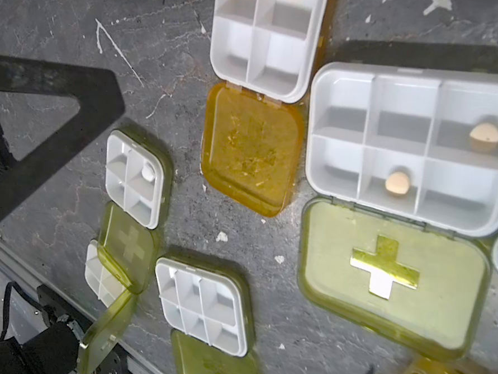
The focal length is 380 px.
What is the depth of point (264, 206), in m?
0.26
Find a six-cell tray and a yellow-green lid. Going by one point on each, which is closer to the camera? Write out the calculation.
Six-cell tray: pixel (391, 120), depth: about 17.9 cm
Yellow-green lid: pixel (369, 256), depth: about 22.3 cm
Comparison: 17.9 < 22.3
Answer: six-cell tray
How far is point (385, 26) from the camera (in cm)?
18.6
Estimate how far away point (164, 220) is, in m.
0.33
